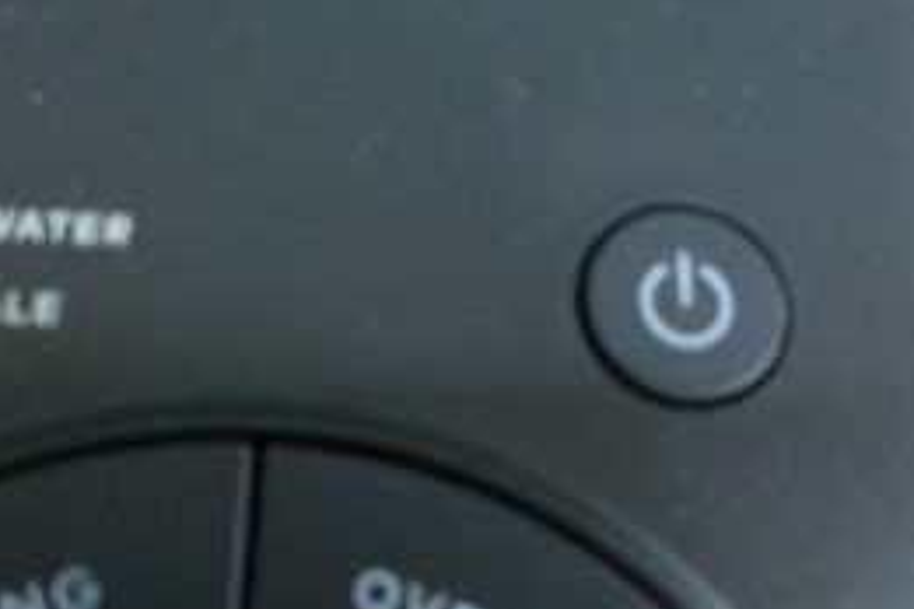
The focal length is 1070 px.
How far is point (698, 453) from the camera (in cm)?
5.9
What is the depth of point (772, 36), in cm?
6.8
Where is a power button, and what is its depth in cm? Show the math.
Position in the image: (684, 299)
Edge pixels: (586, 306), (786, 306)
Span in the image = 786 − 586 = 200 px
Actual span ≈ 1.2 cm
Distance = focal length × actual span / span in the image = 1070 × 1.2 / 200 = 6.4 cm
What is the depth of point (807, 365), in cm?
6.1
